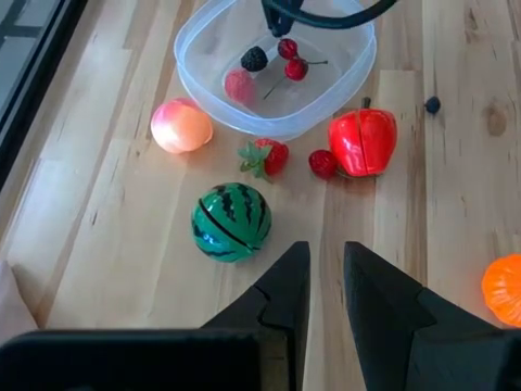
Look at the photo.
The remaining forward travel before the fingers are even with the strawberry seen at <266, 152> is 203 millimeters.
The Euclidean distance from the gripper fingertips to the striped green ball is 154 millimeters.
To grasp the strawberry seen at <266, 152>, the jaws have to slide left.
